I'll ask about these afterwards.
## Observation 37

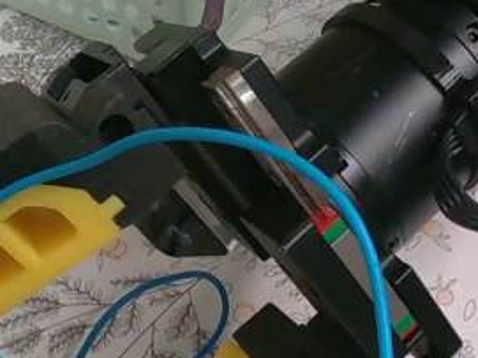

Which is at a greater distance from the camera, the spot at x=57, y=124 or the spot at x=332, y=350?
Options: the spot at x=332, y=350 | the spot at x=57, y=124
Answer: the spot at x=332, y=350
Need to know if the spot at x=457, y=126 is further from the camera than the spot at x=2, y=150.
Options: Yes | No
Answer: Yes
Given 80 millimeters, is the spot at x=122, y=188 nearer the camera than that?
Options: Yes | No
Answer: No
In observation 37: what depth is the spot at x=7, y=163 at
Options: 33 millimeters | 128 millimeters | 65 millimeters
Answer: 128 millimeters
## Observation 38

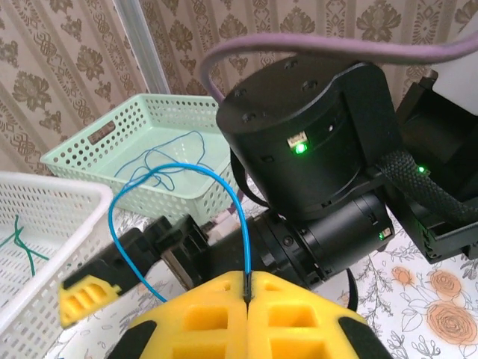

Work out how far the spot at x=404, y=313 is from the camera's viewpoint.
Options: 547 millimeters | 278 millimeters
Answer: 278 millimeters
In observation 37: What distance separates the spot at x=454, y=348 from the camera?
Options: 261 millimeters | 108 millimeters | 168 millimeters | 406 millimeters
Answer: 168 millimeters
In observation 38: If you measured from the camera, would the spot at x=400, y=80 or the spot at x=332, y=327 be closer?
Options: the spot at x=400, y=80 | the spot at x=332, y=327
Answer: the spot at x=332, y=327
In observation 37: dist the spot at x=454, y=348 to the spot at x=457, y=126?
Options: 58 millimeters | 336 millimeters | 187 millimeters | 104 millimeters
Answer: 58 millimeters
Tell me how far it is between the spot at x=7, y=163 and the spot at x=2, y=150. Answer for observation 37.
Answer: 2 millimeters
